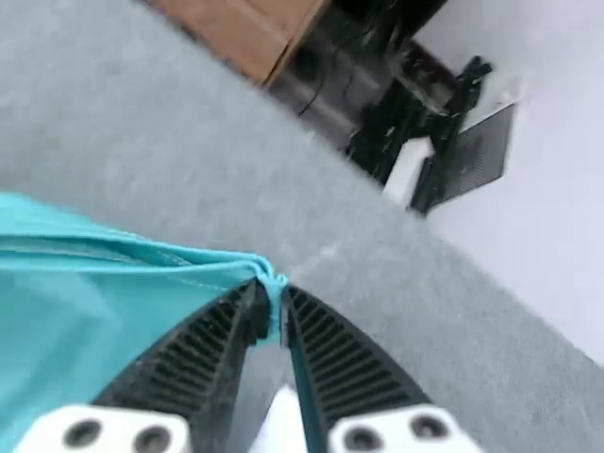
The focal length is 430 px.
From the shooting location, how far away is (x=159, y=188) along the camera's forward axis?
30.9cm

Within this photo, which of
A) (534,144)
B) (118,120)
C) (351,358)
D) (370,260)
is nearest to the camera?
(351,358)

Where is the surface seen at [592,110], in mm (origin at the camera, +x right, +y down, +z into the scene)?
(461, -171, 668)

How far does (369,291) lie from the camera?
0.352 metres

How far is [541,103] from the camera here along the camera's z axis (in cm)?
77.2

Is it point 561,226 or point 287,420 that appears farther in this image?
point 561,226

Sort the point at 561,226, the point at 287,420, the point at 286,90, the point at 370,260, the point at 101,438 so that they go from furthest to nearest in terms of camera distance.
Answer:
the point at 286,90, the point at 561,226, the point at 370,260, the point at 287,420, the point at 101,438

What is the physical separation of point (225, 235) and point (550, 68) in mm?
762

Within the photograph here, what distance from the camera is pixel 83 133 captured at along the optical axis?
0.298 meters

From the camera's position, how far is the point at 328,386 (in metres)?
0.088

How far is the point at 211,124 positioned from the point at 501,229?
56.3 cm

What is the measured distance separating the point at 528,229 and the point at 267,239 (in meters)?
0.512

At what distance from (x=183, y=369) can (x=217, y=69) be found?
0.306 meters

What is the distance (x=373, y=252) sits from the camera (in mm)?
364

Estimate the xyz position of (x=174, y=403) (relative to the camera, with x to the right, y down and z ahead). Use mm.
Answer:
(-23, 35, 82)

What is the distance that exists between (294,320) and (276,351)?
0.204 metres

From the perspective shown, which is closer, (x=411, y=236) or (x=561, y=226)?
(x=411, y=236)

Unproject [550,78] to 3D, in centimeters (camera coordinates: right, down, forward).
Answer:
(46.2, -25.8, 78.0)

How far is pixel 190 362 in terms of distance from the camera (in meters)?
0.093

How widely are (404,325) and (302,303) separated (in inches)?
10.24

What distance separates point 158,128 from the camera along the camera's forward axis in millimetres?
320

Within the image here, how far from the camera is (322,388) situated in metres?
0.088

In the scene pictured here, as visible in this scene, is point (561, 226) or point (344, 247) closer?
point (344, 247)
